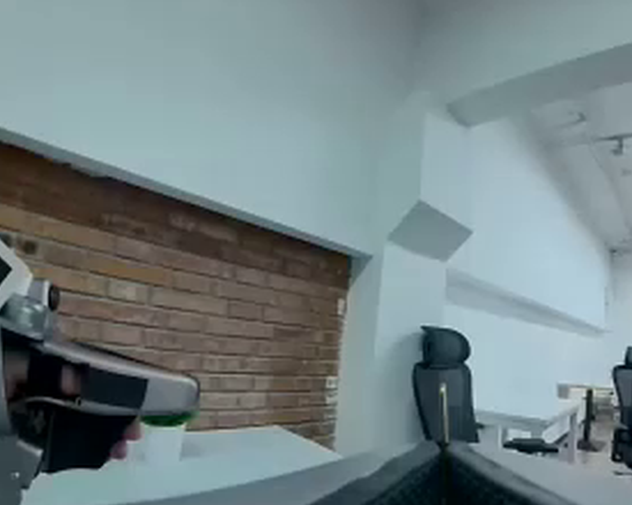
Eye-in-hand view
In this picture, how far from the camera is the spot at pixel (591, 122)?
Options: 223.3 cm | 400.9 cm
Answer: 223.3 cm
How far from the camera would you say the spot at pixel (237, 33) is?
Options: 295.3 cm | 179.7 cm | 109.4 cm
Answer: 109.4 cm
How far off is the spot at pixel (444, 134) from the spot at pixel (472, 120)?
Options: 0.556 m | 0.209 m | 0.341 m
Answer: 0.209 m
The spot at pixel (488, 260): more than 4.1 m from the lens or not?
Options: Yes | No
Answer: No
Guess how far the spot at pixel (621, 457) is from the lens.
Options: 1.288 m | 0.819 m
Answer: 1.288 m
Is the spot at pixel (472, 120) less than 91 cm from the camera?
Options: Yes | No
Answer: No
